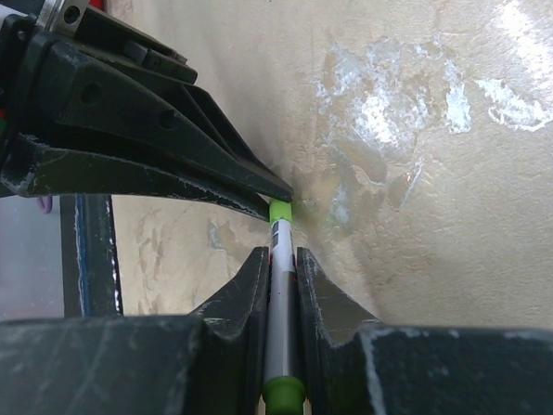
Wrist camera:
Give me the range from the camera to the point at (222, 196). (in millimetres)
It's 181 millimetres away.
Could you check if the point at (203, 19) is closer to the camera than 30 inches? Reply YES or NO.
YES.
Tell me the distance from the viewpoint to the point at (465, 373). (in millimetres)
It's roughly 31 millimetres from the lens.
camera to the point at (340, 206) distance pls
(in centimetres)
It's 18.9 centimetres away.
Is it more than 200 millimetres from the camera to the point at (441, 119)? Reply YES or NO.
NO.
